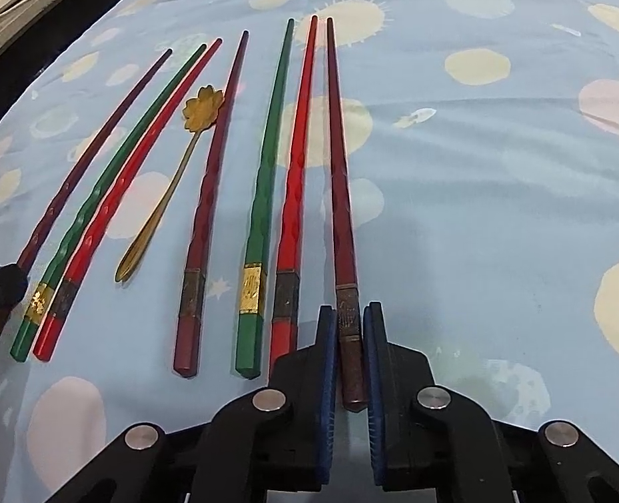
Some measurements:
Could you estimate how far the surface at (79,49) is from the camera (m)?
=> 0.364 m
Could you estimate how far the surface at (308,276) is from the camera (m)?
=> 0.144 m
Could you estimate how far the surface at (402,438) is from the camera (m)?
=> 0.070 m
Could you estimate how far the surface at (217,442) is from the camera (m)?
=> 0.067 m
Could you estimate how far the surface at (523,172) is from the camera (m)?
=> 0.144 m
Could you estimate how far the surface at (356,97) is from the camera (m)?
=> 0.193 m
